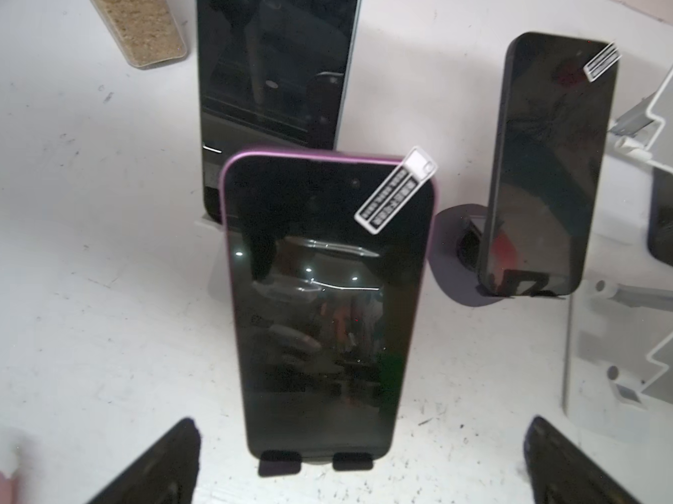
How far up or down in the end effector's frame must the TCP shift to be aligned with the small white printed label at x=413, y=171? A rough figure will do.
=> up 0.06 meters
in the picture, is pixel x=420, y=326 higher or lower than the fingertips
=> higher
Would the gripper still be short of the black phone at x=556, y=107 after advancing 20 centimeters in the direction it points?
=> nope
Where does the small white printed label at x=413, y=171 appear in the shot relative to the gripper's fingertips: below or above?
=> above
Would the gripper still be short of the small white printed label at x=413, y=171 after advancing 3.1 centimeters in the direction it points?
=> yep
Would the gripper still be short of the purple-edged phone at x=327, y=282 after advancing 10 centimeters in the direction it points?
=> nope
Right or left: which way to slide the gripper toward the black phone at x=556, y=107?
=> right
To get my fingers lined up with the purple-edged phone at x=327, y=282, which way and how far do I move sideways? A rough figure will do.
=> left 0.01 meters
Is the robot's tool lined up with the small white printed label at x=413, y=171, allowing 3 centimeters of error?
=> nope
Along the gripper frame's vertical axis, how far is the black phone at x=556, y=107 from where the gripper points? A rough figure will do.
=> up 0.06 meters
